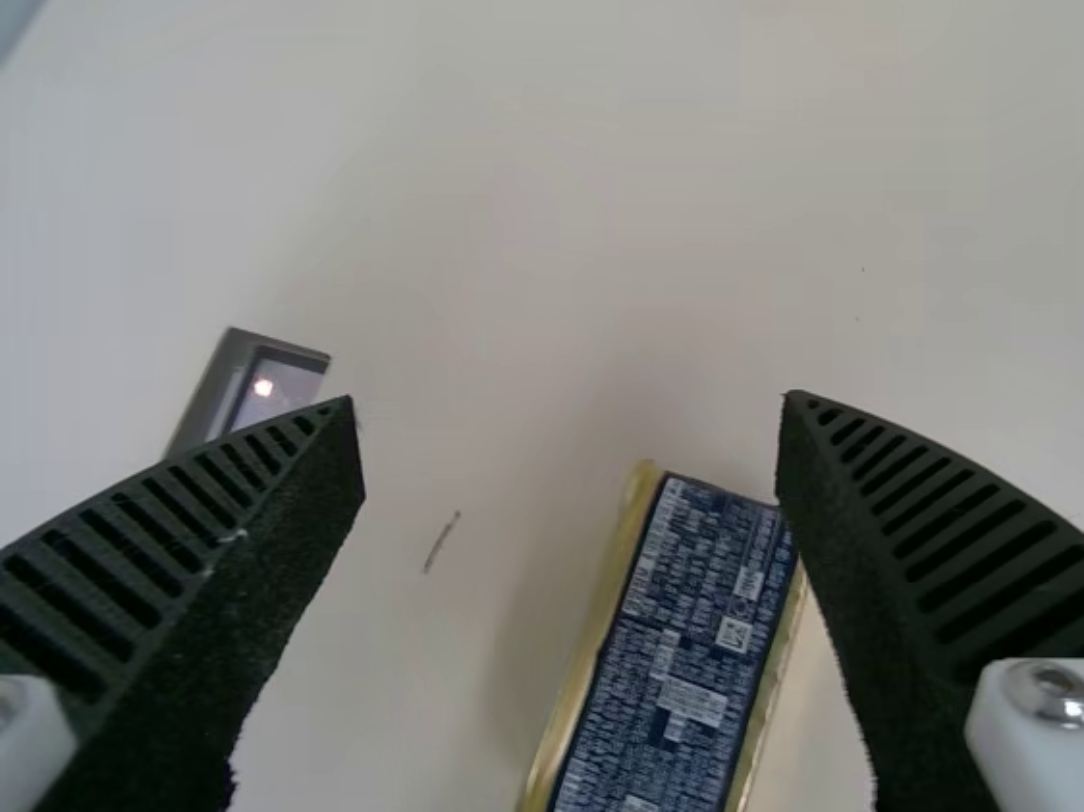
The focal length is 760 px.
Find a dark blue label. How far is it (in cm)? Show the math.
Position in the image: (641, 789)
Edges: (600, 652), (751, 704)
Apparent size = sqrt((751 - 600)**2 + (704 - 652)**2) = 160 px
Real size ~ 3.8 cm
Distance = focal length * real size / apparent size = 760 * 3.8 / 160 = 18.1 cm
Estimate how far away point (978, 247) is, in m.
0.259
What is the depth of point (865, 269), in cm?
26.2
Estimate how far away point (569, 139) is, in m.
0.300
